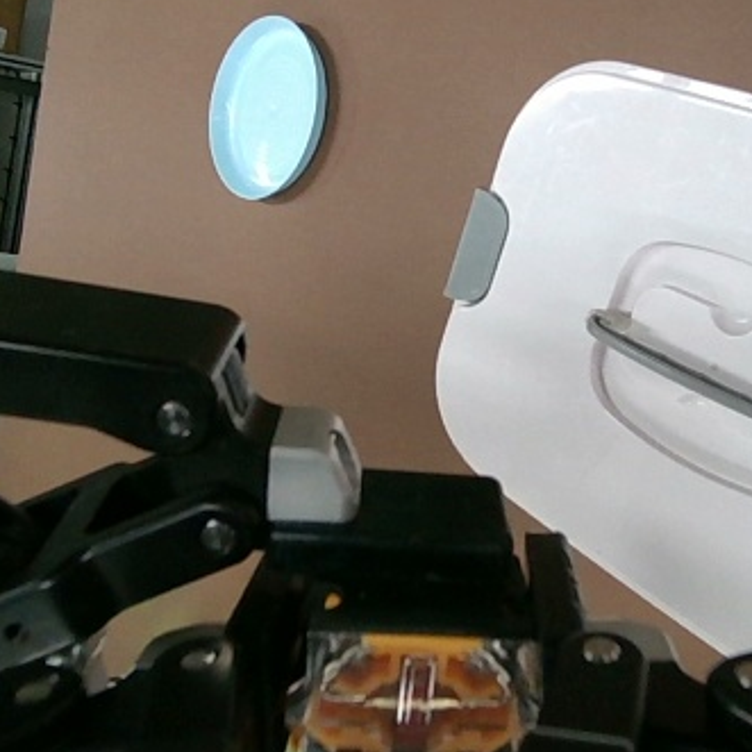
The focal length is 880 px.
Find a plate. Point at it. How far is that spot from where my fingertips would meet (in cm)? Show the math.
Where the fingertips would meet: pixel (417, 578), depth ~ 16.4 cm
Plate: pixel (271, 89), depth ~ 89.4 cm
Ahead = object depth - fingertip depth = 89.4 - 16.4 = 73.0 cm
Right of the fingertips ~ -19.7 cm
Down from the fingertips ~ -23.1 cm
Distance = sqrt(ahead**2 + right**2 + down**2) = sqrt(73.0**2 + (-19.7)**2 + (-23.1)**2) = 79.1 cm
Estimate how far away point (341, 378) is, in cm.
81.2
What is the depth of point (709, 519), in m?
0.401
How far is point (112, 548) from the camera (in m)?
0.118
